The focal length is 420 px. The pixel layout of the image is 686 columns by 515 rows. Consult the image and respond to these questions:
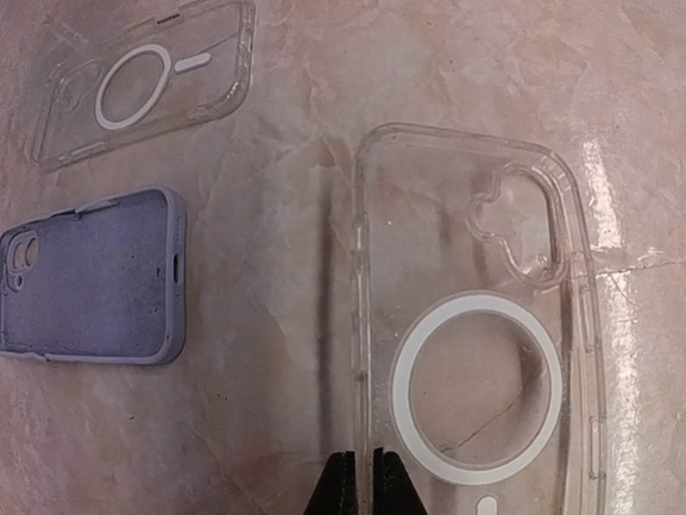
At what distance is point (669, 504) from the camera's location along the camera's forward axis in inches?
3.94

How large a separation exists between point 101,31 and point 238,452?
26.9 centimetres

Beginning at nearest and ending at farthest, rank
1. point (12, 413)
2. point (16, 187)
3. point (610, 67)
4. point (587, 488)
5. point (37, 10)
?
point (587, 488) < point (610, 67) < point (12, 413) < point (16, 187) < point (37, 10)

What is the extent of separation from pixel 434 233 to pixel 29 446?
247 mm

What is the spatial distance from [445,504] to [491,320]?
6.6cm

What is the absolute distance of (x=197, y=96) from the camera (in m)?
0.18

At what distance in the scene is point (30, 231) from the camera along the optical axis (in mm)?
200

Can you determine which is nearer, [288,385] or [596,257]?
[596,257]

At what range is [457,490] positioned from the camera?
124 millimetres

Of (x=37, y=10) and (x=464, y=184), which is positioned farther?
(x=37, y=10)

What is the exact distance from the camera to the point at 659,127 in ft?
0.41

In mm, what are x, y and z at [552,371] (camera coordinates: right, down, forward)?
(67, 36, 119)

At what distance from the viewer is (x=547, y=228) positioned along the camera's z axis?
0.434 feet

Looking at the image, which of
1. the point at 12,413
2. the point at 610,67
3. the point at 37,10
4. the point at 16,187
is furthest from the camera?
the point at 37,10

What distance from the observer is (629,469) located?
10.8 centimetres

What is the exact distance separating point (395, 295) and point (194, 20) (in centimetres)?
18.3

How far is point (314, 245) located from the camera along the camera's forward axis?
0.15m

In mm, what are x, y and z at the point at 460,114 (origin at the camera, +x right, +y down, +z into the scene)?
(44, -54, 148)

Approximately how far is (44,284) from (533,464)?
24.1 centimetres

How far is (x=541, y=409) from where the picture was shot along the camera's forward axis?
0.12 m

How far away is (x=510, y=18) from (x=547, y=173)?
7.4cm

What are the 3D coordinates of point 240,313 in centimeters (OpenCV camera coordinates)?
(-3.9, 2.1, 15.6)

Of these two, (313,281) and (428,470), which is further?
(313,281)
